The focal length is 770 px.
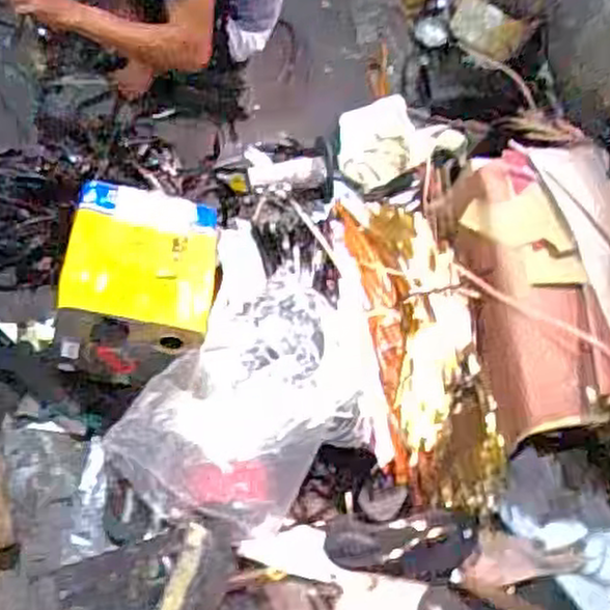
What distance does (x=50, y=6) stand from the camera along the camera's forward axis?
4.507ft

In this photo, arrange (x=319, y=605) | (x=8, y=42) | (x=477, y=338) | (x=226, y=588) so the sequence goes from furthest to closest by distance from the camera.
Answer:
1. (x=8, y=42)
2. (x=477, y=338)
3. (x=319, y=605)
4. (x=226, y=588)

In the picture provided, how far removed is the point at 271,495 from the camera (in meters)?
1.201

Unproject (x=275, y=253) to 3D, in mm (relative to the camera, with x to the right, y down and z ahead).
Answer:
(-61, -101, 1518)

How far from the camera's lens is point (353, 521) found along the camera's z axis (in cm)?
130.2

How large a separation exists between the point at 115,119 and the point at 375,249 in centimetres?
63.7

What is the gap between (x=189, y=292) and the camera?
4.018 feet

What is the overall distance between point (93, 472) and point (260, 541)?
1.009 feet

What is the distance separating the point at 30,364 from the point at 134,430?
0.275m

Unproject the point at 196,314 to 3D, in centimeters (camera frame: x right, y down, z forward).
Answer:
(-17.3, 1.6, 120.8)

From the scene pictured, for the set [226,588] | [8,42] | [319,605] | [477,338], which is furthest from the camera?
[8,42]

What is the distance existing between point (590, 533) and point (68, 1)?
1.341m

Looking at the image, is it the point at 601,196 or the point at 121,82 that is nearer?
the point at 601,196

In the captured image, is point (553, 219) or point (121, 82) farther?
point (121, 82)

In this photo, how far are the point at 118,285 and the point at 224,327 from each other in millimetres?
212

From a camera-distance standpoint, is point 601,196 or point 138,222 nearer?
point 138,222

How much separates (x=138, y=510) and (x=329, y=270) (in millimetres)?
591

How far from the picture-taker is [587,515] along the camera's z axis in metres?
1.406

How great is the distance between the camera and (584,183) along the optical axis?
1484mm

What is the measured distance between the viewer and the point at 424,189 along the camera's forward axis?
1.632 metres

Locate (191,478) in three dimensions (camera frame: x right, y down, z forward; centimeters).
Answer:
(-17.7, 26.9, 117.6)

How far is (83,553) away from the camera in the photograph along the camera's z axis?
46.88 inches

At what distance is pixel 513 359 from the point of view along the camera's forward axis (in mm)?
1362
